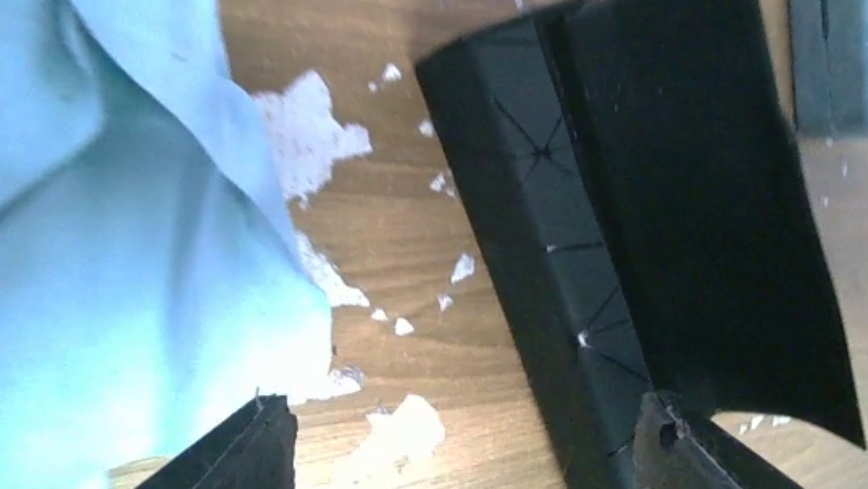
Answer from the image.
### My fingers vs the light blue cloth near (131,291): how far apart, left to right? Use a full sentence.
Lining my fingers up with the light blue cloth near (131,291) takes a sideways move of 2.7 inches left.

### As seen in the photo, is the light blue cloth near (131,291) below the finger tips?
No.

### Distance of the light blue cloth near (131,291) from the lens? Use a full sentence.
The depth at the light blue cloth near (131,291) is 5.2 inches.

